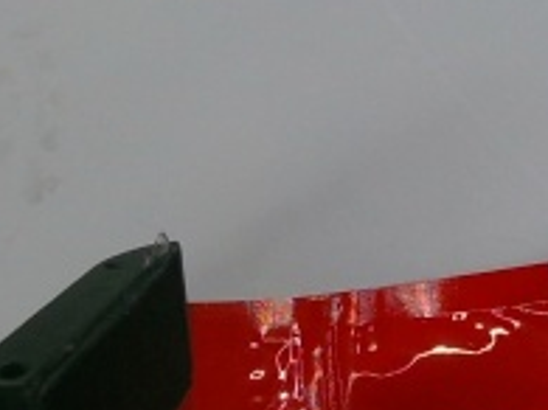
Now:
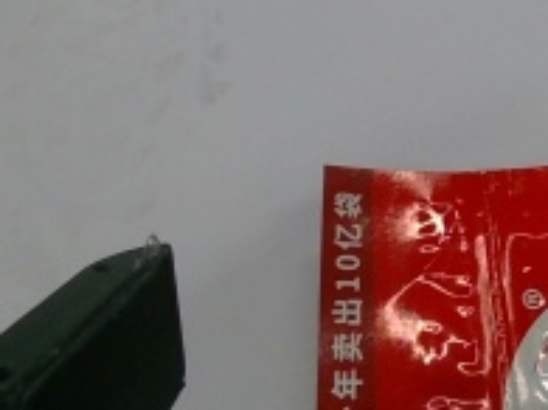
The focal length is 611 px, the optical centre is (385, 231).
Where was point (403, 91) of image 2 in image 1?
[253, 184]
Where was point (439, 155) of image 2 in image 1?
[289, 263]
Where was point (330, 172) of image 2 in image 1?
hidden
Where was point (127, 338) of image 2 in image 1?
on the gripper
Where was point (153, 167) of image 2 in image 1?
out of view
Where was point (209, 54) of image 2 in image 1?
[40, 142]
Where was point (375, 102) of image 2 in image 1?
[221, 198]
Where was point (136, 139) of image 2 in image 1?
out of view
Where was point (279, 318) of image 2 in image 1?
out of view
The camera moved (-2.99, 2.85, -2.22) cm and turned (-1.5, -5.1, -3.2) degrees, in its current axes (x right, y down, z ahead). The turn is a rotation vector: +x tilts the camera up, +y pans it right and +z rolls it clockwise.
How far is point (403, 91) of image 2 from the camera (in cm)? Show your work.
Match in image 1: (253, 184)
Lens distortion: small
Corrected for the turn = (253, 184) rotated by (1.5, 5.1, 3.2) degrees = (312, 163)
Parallax in x = 312 - 403 = -91 px
Pixels from centre = 312 - 385 = -73 px
Depth = (focal length × move right - pixels from centre × move ahead) / parallax = (611 × (-2.99) - (-73) × (-2.22)) / (-91) = (-1826.89 - 162.06) / (-91) = -1988.95 / (-91) = 21.9 cm
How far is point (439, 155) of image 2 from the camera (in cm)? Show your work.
Match in image 1: (289, 263)
Lens distortion: small
Corrected for the turn = (289, 263) rotated by (1.5, 5.1, 3.2) degrees = (343, 243)
Parallax in x = 343 - 439 = -96 px
Pixels from centre = 343 - 385 = -42 px
Depth = (focal length × move right - pixels from centre × move ahead) / parallax = (611 × (-2.99) - (-42) × (-2.22)) / (-96) = (-1826.89 - 93.24) / (-96) = -1920.13 / (-96) = 20.0 cm
